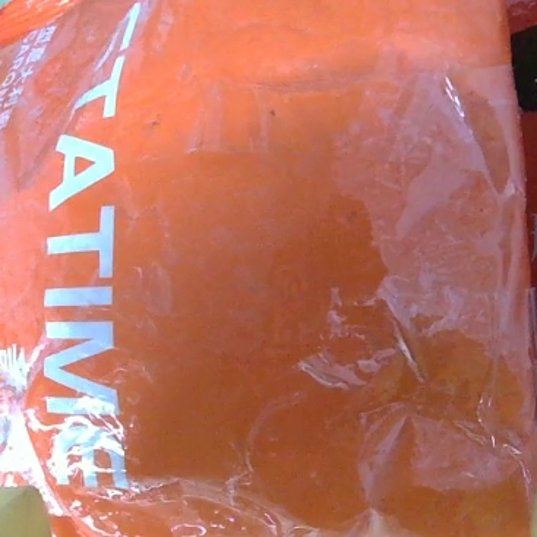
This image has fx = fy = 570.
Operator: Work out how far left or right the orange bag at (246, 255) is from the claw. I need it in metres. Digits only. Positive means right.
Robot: -0.007
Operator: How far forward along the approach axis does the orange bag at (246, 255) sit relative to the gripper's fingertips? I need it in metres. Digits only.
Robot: 0.019
